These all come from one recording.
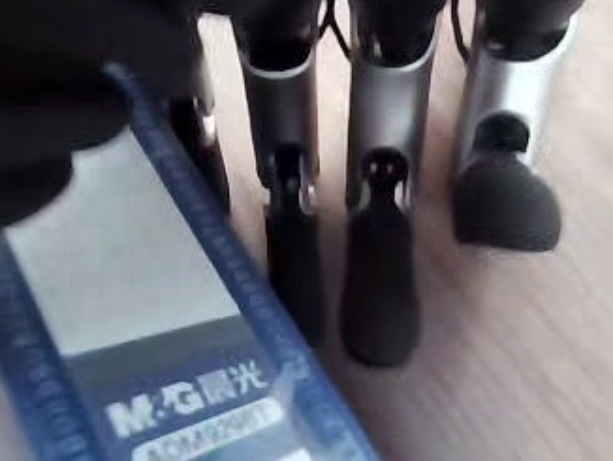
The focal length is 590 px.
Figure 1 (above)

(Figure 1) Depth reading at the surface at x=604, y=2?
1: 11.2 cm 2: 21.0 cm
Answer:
2
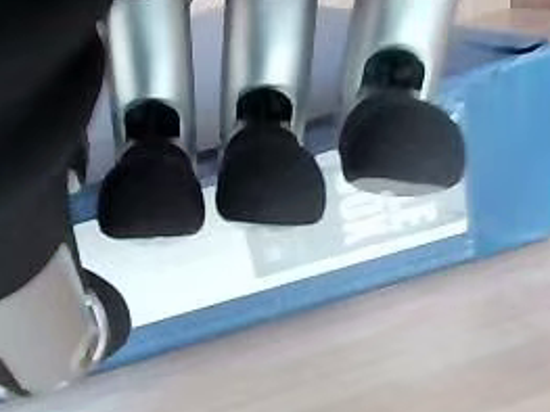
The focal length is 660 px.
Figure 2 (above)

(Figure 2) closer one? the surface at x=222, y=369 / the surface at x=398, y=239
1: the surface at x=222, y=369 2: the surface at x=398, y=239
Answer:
1
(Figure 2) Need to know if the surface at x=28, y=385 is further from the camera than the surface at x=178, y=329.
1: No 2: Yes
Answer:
1
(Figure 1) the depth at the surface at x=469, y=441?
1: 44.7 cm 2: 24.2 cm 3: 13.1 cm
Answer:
3
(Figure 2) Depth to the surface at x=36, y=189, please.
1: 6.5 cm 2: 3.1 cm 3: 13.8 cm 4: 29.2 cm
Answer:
1
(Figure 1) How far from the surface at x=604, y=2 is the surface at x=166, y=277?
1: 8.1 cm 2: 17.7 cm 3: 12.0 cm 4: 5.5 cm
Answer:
2
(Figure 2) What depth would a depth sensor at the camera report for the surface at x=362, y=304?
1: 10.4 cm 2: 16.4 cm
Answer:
2
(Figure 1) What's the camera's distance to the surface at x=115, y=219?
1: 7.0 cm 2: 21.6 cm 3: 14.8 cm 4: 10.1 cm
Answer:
4
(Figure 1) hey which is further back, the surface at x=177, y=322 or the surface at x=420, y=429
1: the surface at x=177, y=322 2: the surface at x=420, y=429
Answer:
2
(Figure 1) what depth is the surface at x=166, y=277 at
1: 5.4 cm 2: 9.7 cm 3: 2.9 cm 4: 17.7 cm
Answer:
2
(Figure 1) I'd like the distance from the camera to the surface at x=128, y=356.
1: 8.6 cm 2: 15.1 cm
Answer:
1
